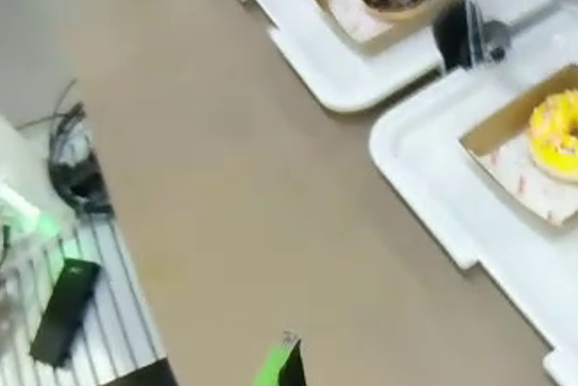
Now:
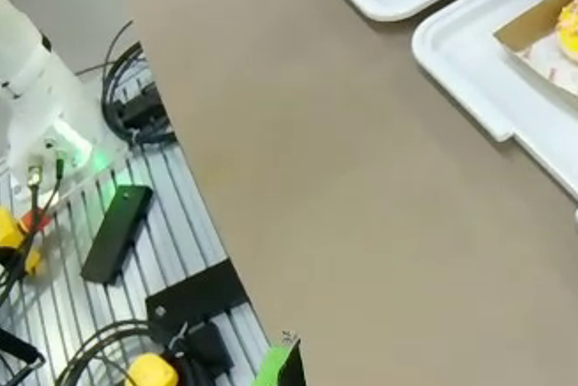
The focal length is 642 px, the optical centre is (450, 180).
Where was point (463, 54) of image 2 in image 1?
[426, 158]
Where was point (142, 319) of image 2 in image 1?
out of view
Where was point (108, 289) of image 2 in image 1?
[57, 372]
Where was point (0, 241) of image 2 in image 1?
out of view
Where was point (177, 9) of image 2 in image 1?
[123, 75]
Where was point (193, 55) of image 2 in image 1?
[138, 133]
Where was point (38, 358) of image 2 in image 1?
out of view
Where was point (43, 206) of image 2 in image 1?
out of view
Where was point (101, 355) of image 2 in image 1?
out of view
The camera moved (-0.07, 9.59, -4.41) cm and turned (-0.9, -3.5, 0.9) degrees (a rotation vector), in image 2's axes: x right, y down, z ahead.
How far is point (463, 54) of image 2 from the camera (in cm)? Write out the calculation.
Same point in image 1: (426, 158)
Lens distortion: small
Corrected for the turn = (426, 158) rotated by (0.9, 3.5, -0.9) degrees = (465, 148)
Disparity in y = 148 - 54 = 94 px
Pixels from centre = 148 - 180 = -32 px
Depth = (focal length * move down - pixels from centre * move ahead) / disparity = (642 * 9.59 - (-32) * (-4.41)) / 94 = (6156.78 - 141.12) / 94 = 6015.66 / 94 = 64.0 cm
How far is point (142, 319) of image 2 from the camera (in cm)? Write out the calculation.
Same point in image 1: out of view, so can't triangulate
Depth by eye: about 68.9 cm
